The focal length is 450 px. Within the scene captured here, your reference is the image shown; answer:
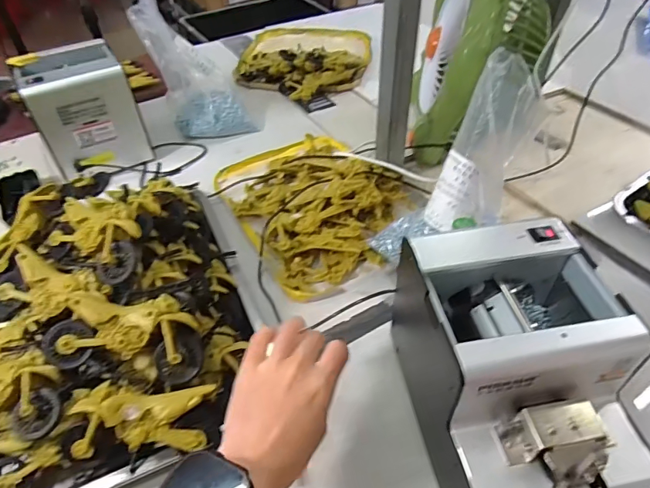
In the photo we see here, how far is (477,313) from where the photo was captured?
0.33 m

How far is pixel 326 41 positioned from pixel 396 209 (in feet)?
1.98

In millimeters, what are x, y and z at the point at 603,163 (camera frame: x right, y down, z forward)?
(409, -119, 663)

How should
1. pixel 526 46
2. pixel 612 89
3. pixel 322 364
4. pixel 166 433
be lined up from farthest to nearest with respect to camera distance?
pixel 612 89 → pixel 526 46 → pixel 166 433 → pixel 322 364

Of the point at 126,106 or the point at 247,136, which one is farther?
the point at 247,136

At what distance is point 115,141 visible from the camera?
2.090 feet

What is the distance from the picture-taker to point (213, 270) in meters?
0.47

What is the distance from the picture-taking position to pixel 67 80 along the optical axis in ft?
1.83

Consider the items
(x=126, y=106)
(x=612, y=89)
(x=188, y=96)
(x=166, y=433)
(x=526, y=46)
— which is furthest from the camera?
(x=612, y=89)

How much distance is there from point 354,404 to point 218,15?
127.6 centimetres

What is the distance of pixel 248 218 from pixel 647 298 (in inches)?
18.18

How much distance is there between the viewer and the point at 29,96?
21.58 inches

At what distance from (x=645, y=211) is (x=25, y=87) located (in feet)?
2.50

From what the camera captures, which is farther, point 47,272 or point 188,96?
point 188,96

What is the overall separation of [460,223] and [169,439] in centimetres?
31.3

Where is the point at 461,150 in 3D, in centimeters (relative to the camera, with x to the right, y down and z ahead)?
(12.7, -8.8, 42.1)

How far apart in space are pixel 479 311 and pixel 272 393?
16.0 centimetres

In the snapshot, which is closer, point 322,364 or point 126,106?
point 322,364

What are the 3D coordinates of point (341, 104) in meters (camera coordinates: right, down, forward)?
(0.029, -0.243, 0.786)

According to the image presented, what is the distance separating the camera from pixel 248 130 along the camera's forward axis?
28.06 inches

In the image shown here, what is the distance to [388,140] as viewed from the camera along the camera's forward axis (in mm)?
588

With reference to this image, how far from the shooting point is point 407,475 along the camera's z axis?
0.36 metres

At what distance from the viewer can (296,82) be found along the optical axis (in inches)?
30.59
